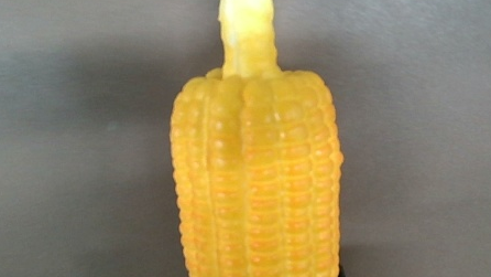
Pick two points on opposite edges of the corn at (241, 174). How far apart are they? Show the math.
True size ~ 4.7 cm
Edge pixels: (174, 174), (339, 174)
Size in pixels = 339 - 174 = 165 px
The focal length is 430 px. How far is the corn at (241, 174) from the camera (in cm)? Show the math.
Depth = focal length * true size / size in pixels = 430 * 4.7 / 165 = 12.2 cm
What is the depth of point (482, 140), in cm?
16.3
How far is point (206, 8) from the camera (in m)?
0.149
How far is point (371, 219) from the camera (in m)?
0.167
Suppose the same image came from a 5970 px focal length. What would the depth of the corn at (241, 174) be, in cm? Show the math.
Depth = focal length * true size / size in pixels = 5970 * 4.7 / 165 = 170.1 cm
